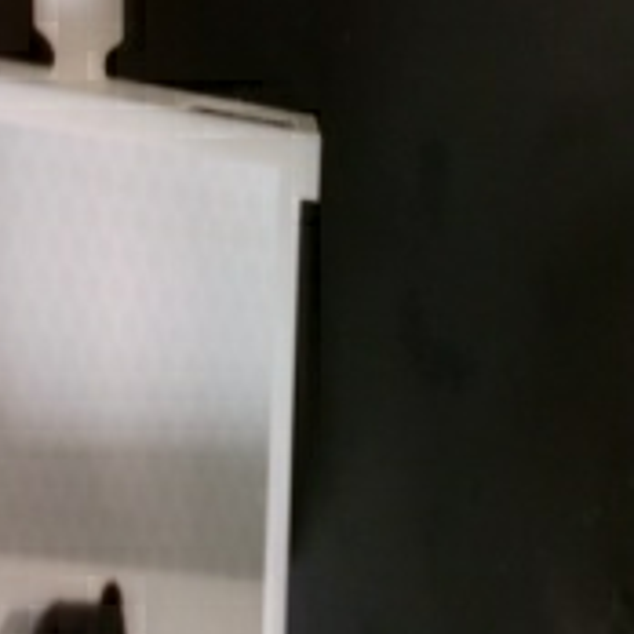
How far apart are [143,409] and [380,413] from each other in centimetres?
7.1

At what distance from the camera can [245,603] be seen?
174 millimetres

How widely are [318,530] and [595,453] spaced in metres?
0.09

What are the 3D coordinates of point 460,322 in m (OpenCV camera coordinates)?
(0.043, 0.001, 0.172)

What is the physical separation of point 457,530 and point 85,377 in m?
0.12

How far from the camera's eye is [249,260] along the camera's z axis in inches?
6.55

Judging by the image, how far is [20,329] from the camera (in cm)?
16.6

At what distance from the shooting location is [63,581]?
0.17m

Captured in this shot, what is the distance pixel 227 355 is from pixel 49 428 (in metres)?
0.05

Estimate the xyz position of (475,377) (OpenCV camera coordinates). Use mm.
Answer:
(48, 10, 174)

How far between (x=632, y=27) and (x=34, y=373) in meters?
0.18

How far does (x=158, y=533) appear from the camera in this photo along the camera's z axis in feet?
0.58

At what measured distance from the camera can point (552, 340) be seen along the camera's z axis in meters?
0.17

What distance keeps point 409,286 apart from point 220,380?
0.191 feet

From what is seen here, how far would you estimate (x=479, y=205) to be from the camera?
6.59 inches

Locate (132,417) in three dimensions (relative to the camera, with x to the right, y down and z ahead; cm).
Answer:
(-5.4, 1.7, 17.1)

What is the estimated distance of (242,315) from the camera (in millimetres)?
168

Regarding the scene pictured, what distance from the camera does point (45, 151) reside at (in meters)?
0.16
